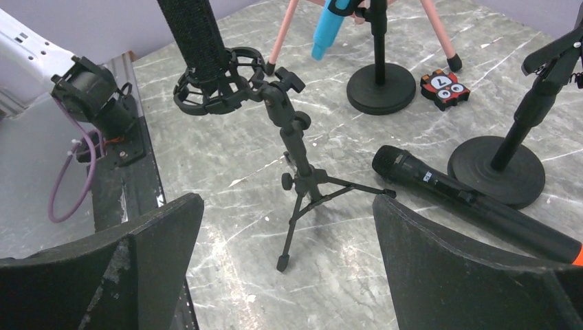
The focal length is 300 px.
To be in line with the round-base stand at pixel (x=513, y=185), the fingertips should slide 27.2cm to the right.
